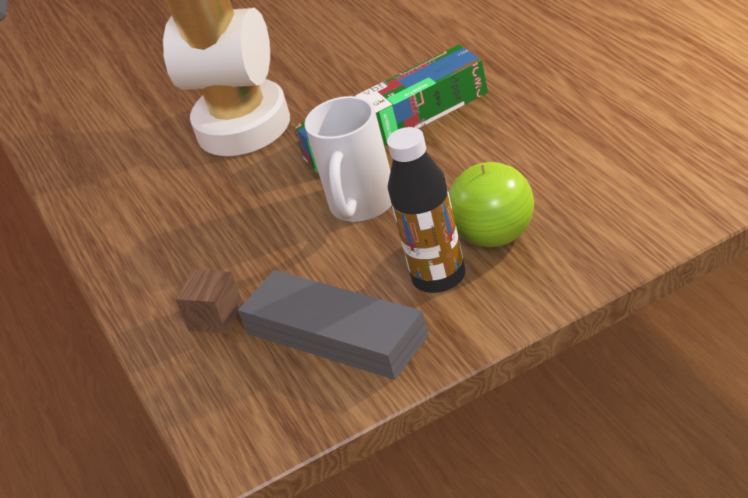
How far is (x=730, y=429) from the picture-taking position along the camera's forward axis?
2001 millimetres

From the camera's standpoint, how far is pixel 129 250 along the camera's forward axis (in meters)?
1.327

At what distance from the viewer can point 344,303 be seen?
115.4 centimetres

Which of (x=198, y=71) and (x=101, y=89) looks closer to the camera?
(x=198, y=71)

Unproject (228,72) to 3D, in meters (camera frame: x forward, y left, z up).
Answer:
(1.352, 0.146, 0.177)

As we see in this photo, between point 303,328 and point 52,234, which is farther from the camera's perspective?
point 52,234

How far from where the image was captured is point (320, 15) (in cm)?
160.2

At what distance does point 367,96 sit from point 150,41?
392mm

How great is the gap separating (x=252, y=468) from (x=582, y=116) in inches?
19.96

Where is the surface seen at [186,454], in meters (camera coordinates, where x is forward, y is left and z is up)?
(1.099, 0.153, -0.168)

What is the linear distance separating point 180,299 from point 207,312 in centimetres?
2.7

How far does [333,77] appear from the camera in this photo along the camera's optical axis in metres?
1.490

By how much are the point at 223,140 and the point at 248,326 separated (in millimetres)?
281

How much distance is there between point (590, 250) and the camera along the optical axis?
1.183 metres

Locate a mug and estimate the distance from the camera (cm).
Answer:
(350,157), 123.6 cm

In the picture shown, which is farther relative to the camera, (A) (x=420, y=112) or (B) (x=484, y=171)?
(A) (x=420, y=112)

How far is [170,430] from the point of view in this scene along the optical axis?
3.687ft

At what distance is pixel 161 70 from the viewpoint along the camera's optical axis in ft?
5.192
